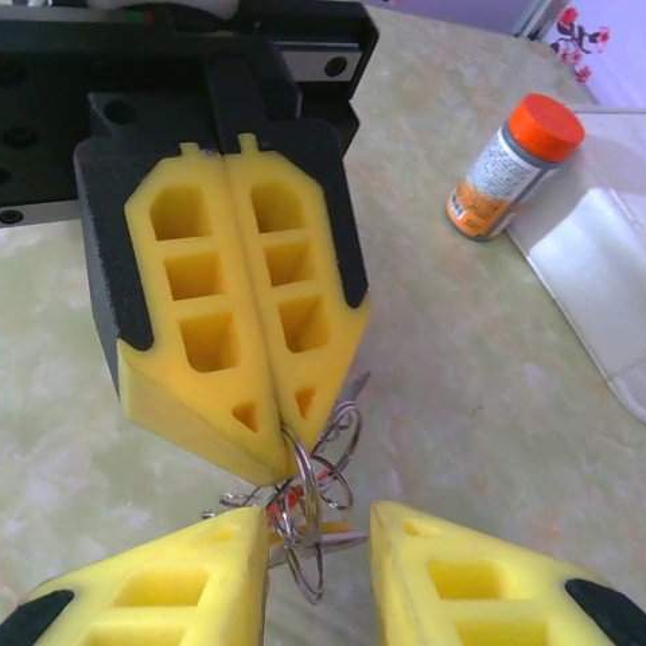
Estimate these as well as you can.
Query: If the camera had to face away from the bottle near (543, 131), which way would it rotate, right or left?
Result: Left
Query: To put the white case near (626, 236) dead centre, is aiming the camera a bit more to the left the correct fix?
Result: No
